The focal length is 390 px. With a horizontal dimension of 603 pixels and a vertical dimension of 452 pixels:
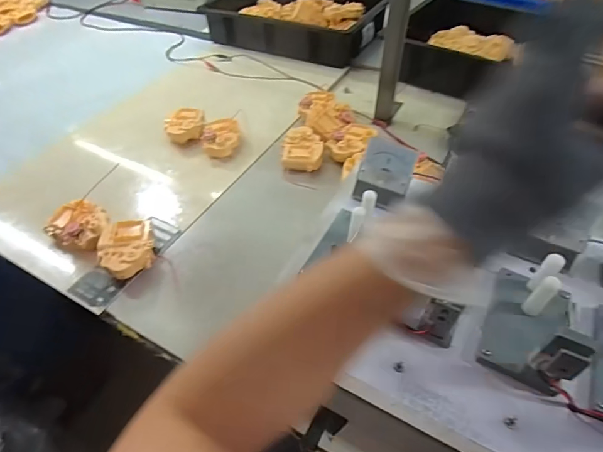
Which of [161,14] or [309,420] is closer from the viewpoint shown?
[309,420]

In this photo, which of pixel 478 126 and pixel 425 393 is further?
pixel 425 393

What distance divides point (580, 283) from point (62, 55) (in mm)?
1461

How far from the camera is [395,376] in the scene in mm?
363

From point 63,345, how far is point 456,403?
1009 mm

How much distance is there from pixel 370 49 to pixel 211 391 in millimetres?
1001

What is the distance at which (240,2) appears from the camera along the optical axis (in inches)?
47.57

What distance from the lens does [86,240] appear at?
1.804 feet

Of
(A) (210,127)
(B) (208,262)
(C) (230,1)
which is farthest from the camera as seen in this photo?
(C) (230,1)

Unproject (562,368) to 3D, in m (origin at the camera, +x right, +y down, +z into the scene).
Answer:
(0.198, 0.108, 0.307)

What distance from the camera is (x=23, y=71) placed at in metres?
1.19

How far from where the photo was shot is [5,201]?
729mm

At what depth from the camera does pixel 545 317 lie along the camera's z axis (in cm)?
39.7

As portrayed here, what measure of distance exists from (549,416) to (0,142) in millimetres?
1560

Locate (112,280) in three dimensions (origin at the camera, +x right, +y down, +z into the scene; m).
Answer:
(-0.261, 0.076, 0.526)

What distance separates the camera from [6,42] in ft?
4.14

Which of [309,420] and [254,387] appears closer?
[254,387]

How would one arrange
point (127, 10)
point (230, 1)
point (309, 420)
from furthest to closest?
point (127, 10), point (230, 1), point (309, 420)

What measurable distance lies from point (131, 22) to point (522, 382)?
4.923ft

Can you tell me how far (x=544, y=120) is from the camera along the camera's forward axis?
0.617 feet

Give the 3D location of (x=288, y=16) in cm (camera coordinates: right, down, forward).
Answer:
(-3.9, -60.5, 112.6)

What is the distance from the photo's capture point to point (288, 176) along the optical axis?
0.69m

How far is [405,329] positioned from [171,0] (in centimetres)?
143.0
